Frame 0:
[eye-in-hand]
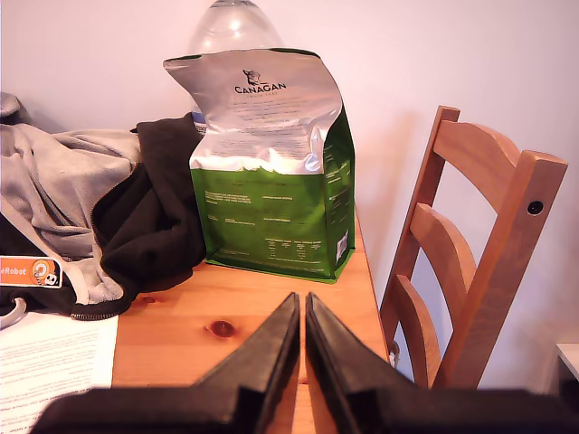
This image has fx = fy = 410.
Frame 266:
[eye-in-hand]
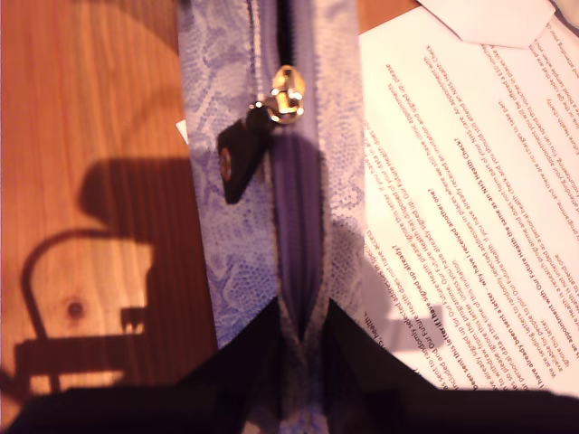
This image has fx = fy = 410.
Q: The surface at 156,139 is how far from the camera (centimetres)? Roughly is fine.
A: about 18 cm
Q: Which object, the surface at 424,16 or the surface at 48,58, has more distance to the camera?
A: the surface at 424,16
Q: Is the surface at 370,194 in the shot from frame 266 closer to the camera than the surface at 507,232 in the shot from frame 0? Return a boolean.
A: true
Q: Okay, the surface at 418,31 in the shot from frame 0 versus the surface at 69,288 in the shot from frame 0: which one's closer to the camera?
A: the surface at 69,288 in the shot from frame 0
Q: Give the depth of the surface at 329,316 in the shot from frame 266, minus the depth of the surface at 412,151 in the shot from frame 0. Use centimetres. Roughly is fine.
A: -64 cm
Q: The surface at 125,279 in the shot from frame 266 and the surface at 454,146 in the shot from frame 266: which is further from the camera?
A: the surface at 454,146 in the shot from frame 266
